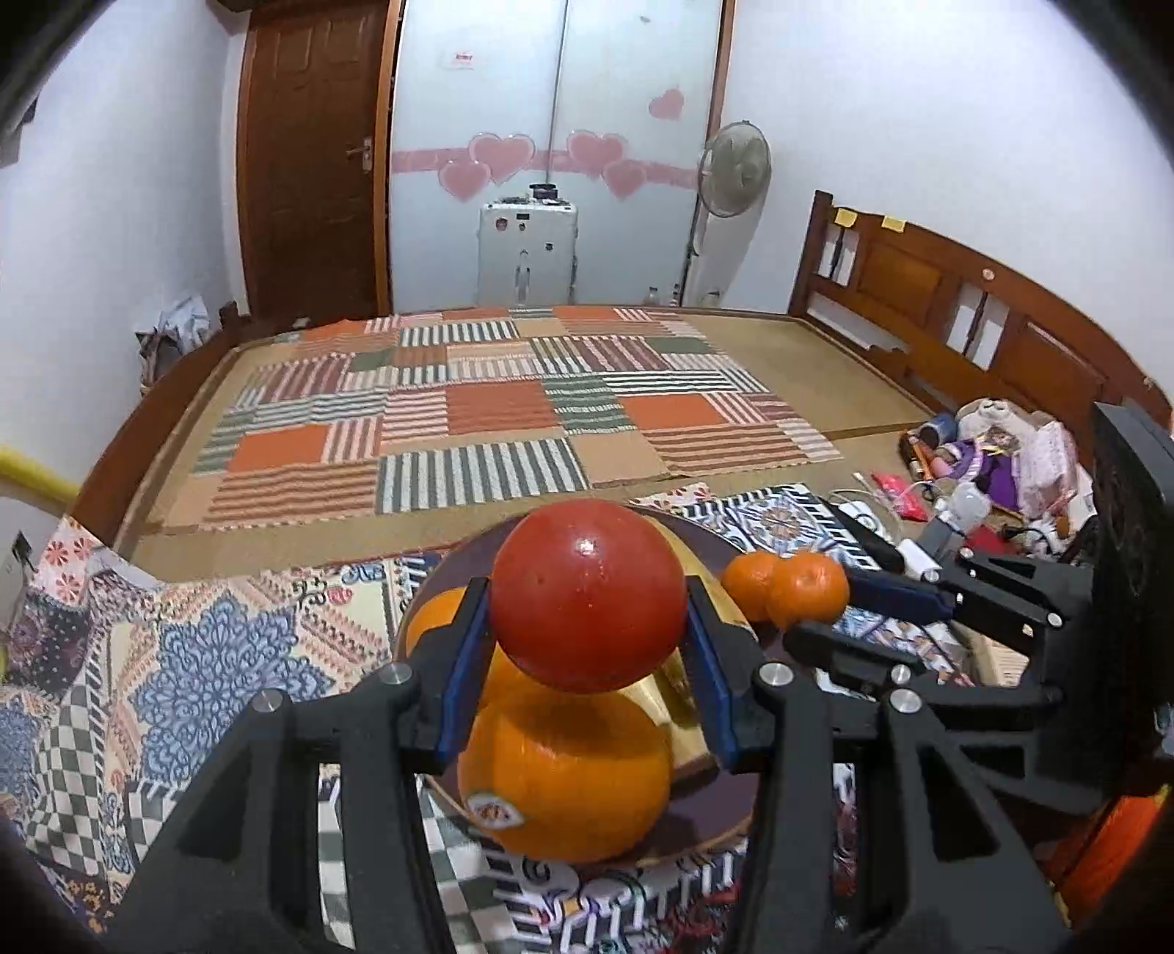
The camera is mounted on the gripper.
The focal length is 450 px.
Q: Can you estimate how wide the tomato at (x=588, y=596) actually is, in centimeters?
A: 4.4 cm.
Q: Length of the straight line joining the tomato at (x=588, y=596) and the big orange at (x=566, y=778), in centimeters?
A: 5.5 cm.
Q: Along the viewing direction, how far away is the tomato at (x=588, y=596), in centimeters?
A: 8.8 cm.
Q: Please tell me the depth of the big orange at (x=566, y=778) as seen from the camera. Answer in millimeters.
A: 97 mm.
